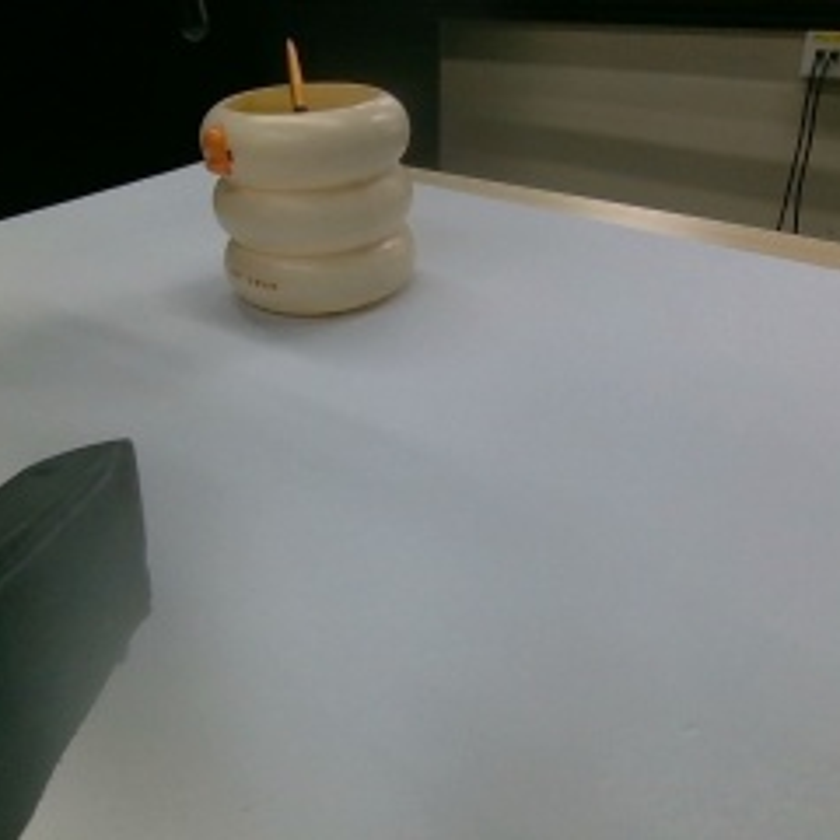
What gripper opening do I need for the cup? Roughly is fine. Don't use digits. Ten centimetres.
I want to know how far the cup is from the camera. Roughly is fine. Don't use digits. Thirty-five centimetres.
